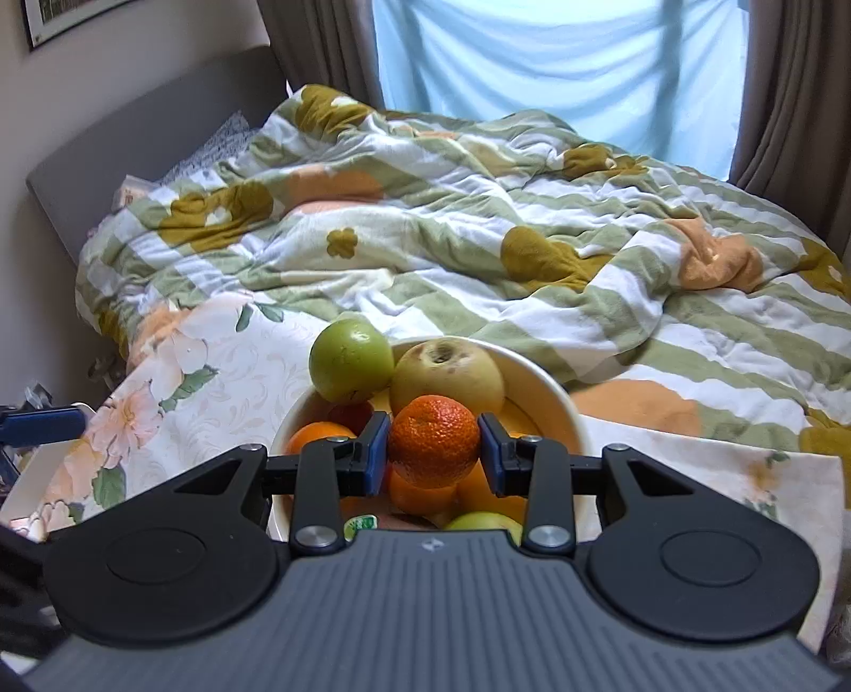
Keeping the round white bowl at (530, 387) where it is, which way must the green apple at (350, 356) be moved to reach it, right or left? right
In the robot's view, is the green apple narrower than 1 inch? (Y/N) N
